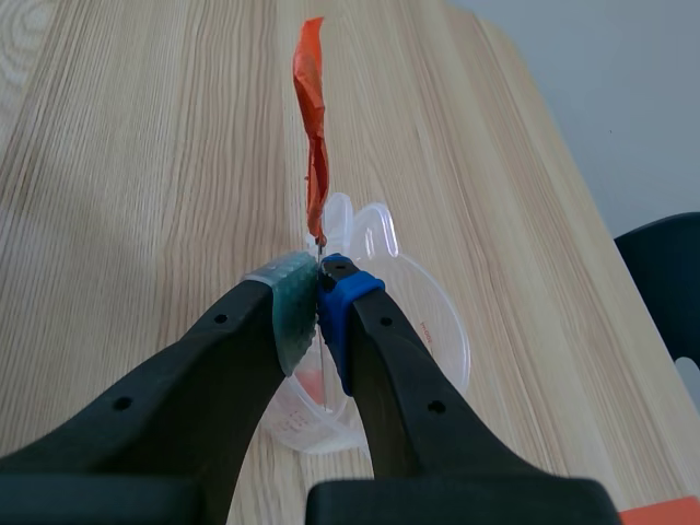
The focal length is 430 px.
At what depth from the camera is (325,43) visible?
439mm

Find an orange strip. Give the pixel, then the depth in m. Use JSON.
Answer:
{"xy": [314, 120], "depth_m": 0.111}

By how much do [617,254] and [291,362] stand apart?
0.48 m

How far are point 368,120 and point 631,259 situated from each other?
16.04 inches

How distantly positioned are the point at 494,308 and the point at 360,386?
0.28m

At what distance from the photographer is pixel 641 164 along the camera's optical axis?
698 millimetres

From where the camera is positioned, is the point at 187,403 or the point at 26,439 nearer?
the point at 187,403

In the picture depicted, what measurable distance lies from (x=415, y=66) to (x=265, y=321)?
47.4 centimetres

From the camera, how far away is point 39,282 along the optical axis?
0.22m

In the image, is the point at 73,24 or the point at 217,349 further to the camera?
the point at 73,24

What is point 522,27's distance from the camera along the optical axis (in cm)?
69.7

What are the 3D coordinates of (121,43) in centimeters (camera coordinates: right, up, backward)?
(-17.9, 16.5, -32.2)

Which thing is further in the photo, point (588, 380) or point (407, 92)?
point (407, 92)

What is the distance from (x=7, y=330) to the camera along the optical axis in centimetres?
20.1

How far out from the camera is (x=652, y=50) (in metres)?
0.61

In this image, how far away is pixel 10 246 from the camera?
0.721 ft

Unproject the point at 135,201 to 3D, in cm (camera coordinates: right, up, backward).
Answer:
(-13.7, 3.6, -26.3)

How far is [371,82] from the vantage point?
440 mm
